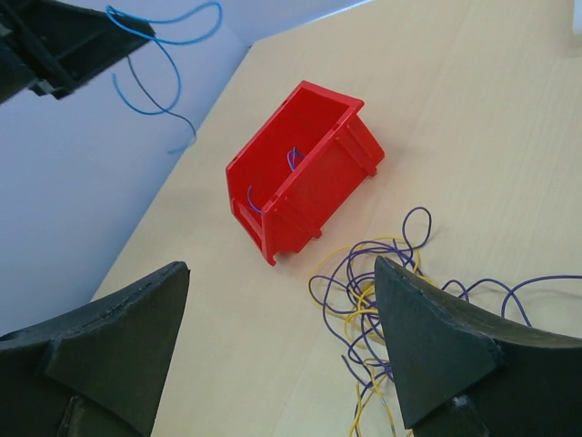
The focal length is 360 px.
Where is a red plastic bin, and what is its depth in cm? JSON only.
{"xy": [318, 122], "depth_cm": 44.6}
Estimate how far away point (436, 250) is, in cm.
30.1
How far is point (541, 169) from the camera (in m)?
0.281
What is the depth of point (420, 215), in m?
0.327
